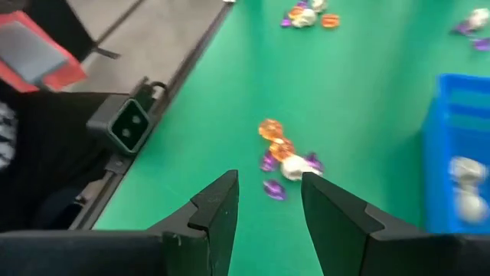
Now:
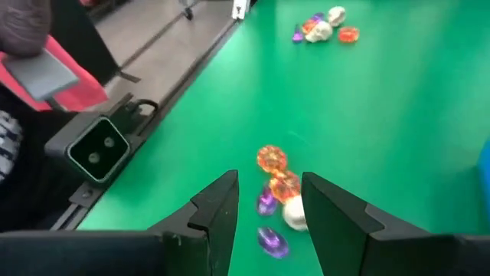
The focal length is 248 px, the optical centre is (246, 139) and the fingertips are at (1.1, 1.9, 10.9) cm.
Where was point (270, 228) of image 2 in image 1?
[272, 180]
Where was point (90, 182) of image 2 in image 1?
[121, 153]
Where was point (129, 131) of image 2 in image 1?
[147, 110]
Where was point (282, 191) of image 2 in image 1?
[280, 153]
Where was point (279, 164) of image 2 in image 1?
[276, 133]
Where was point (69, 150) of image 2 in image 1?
[109, 127]
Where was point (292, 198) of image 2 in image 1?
[288, 158]
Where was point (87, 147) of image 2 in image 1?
[120, 124]
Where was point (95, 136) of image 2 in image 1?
[125, 114]
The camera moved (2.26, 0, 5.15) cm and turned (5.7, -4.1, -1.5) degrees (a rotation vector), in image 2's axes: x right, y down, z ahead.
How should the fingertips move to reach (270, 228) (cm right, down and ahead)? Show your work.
Match in image 1: (272, 180)
Lens distortion: small
With the camera's turn undone = (272, 180) rotated by (-5.7, 4.1, 1.5) degrees = (289, 207)
Disparity in y = 207 - 228 = -21 px
Pixels from centre = 207 - 139 = 68 px
Depth = (focal length * move down - pixels from centre * move ahead) / disparity = (248 * 0 - 68 * 5.15) / (-21) = (0 - 350.2) / (-21) = -350.2 / (-21) = 16.7 cm
Right of the camera = (x - centre x) * depth / focal length = (270 - 246) * 16.7 / 248 = 1.6 cm
Down from the camera = (y - centre y) * depth / focal length = (228 - 139) * 16.7 / 248 = 6.0 cm
From the fingertips = (right, down, depth) - fingertips = (1.6, 6.0, 16.7) - (1.1, 1.9, 10.9) = (0.5, 4.1, 5.8) cm
Between the fingers? no
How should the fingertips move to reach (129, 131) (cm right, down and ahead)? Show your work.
Match in image 1: (147, 110)
Lens distortion: small
With the camera's turn undone = (147, 110) rotated by (-5.7, 4.1, 1.5) degrees = (168, 133)
Disparity in x = 168 - 129 = 39 px
Pixels from centre = 168 - 246 = -78 px
Depth = (focal length * move right - pixels from centre * move ahead) / disparity = (248 * 2.26 - (-78) * 5.15) / 39 = (560.48 - (-401.7)) / 39 = 962.18 / 39 = 24.7 cm
Right of the camera = (x - centre x) * depth / focal length = (129 - 246) * 24.7 / 248 = -11.7 cm
Down from the camera = (y - centre y) * depth / focal length = (131 - 139) * 24.7 / 248 = -0.8 cm
From the fingertips = (right, down, depth) - fingertips = (-11.7, -0.8, 24.7) - (1.1, 1.9, 10.9) = (-12.8, -2.7, 13.8) cm
Between the fingers? no
